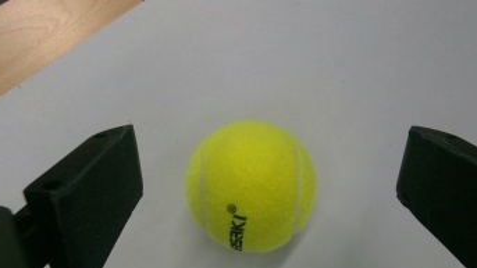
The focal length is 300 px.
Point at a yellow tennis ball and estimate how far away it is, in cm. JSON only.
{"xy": [251, 185], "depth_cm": 12.5}
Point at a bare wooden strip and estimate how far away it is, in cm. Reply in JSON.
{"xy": [18, 47], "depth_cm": 24.3}
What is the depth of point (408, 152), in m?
0.091
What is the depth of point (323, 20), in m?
0.244
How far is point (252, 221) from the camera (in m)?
0.127
